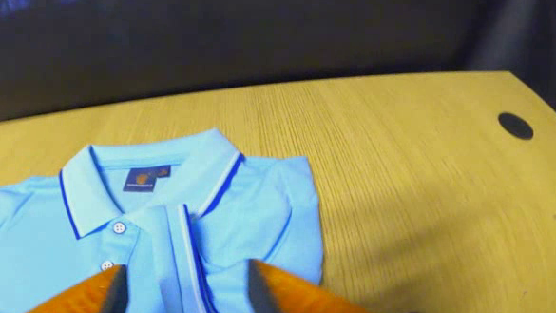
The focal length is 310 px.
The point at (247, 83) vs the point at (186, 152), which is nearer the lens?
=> point at (186, 152)
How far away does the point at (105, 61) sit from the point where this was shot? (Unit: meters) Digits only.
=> 0.293
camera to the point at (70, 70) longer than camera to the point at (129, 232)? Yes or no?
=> yes
